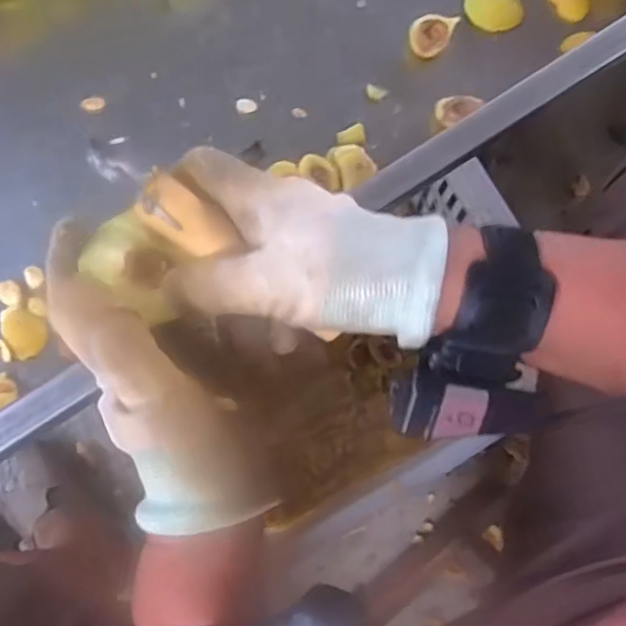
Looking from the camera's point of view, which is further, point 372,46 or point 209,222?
point 372,46

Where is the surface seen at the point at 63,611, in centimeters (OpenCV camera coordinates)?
(-13.2, 15.9, 32.5)

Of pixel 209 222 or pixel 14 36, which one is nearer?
pixel 209 222

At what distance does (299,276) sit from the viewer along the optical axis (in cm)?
25.8

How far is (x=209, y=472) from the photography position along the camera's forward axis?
0.855ft

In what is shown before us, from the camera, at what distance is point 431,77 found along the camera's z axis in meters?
0.468

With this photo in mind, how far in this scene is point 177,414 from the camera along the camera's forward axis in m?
0.253

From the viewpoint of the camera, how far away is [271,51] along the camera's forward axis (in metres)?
0.472

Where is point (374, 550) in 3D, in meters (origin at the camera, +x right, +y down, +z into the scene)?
(0.077, 0.295, 0.760)

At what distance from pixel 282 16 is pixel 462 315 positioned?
333 millimetres

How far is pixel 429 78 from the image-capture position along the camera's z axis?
0.468 m

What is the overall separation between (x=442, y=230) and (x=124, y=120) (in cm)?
29.6

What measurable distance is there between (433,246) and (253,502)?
0.440ft

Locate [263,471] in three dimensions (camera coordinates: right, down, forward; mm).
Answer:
(-49, 159, 612)

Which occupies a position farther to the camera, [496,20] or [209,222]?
[496,20]

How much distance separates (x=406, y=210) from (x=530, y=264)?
0.486 meters

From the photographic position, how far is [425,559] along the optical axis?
768mm

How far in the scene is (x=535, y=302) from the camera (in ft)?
0.815

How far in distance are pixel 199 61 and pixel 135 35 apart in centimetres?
5.4

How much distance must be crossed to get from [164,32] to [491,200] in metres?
0.314

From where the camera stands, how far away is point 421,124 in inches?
17.91
